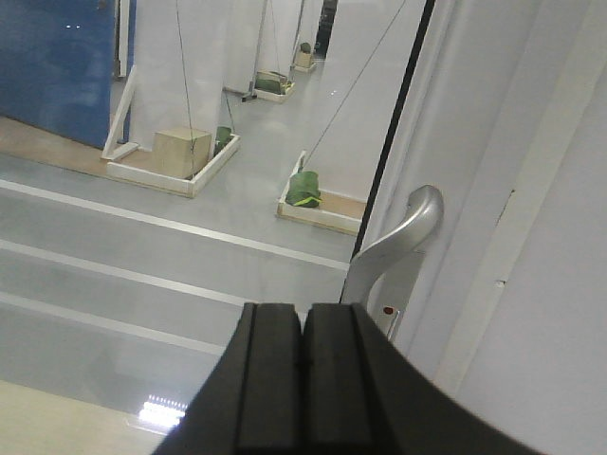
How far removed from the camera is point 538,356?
17.14 inches

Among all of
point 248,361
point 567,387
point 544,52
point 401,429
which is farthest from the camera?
point 567,387

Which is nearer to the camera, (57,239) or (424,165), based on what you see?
(424,165)

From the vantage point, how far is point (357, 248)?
0.462 metres

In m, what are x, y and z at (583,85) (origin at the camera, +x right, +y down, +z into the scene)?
(0.211, -0.095, 0.357)

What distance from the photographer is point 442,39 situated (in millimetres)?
363

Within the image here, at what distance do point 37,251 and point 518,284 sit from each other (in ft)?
1.471

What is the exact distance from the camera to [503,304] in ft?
1.398

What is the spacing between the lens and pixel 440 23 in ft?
1.184

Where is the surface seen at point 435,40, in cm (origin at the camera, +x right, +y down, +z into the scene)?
(10.2, -13.3, 36.5)

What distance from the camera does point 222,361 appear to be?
0.305 ft

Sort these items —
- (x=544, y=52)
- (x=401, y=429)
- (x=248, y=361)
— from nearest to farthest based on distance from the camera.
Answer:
(x=401, y=429) < (x=248, y=361) < (x=544, y=52)

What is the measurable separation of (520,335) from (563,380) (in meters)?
0.049

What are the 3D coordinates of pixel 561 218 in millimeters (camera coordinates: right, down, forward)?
(210, 5, 387)

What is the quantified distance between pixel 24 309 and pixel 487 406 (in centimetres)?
46.6

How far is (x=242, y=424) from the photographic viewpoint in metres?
0.075

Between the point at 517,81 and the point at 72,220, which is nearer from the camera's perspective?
the point at 517,81

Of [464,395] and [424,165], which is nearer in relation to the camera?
[424,165]

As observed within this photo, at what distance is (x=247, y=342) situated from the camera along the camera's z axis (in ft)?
0.322

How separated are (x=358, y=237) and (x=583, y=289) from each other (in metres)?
0.195

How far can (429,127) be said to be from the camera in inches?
14.91

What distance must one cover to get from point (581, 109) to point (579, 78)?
0.079 ft
